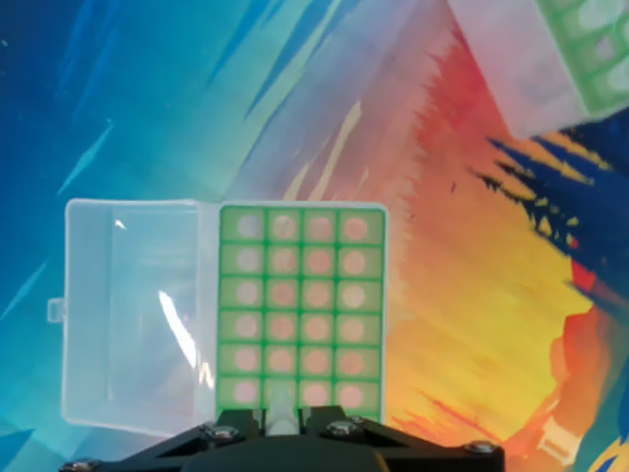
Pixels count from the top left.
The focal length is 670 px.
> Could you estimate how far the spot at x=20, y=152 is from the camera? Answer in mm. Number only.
467
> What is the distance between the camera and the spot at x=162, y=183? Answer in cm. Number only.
47
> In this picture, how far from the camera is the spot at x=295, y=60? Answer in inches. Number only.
19
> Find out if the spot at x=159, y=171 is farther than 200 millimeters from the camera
yes
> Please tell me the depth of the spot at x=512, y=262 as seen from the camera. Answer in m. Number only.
0.48
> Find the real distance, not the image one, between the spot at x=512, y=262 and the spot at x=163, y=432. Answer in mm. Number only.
273
